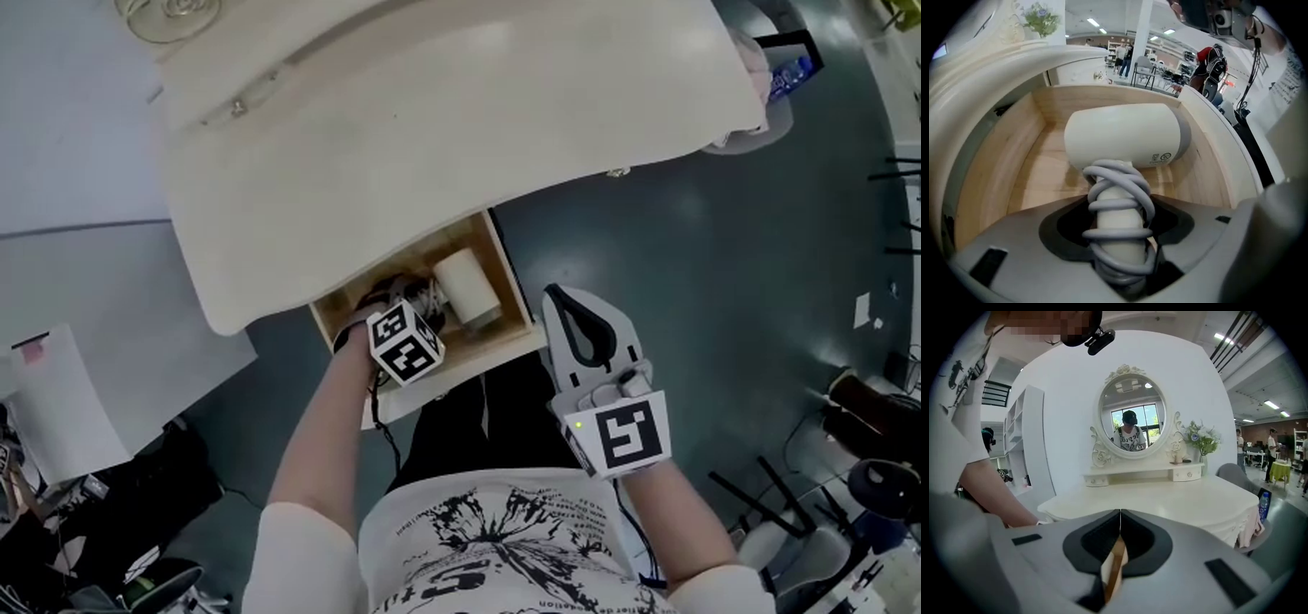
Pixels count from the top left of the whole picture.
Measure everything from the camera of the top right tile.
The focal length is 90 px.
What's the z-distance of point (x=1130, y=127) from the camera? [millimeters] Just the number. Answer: 82
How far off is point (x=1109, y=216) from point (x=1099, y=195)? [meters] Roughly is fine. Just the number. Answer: 0.02
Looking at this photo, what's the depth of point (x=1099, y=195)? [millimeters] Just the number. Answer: 72
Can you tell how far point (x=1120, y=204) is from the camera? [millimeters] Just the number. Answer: 60
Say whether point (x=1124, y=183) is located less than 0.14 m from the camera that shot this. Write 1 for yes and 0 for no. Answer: 1
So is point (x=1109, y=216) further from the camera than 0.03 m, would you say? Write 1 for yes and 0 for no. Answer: 1
